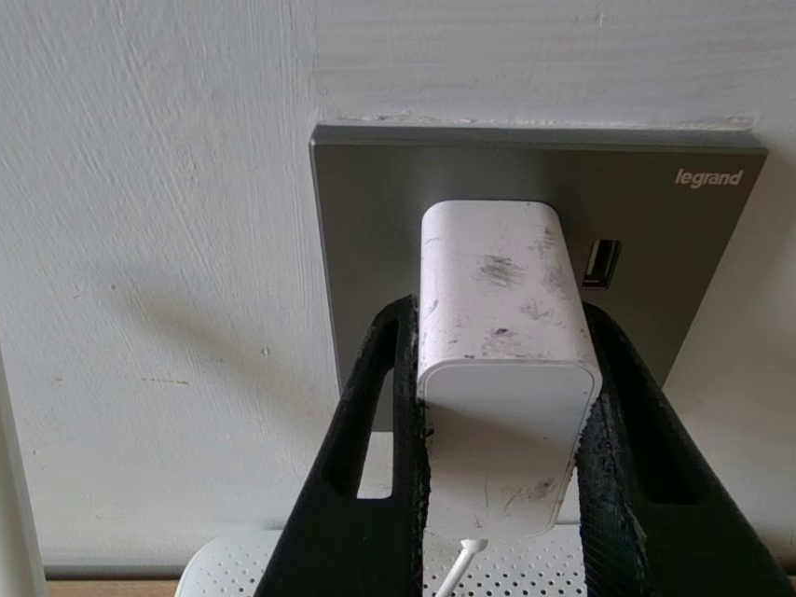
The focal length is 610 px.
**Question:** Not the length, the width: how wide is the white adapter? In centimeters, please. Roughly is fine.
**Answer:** 3 cm

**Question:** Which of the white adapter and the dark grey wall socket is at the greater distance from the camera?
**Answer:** the dark grey wall socket

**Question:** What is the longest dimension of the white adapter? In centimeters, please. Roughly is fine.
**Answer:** 7 cm

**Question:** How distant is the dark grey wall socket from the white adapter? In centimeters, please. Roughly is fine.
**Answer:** 5 cm

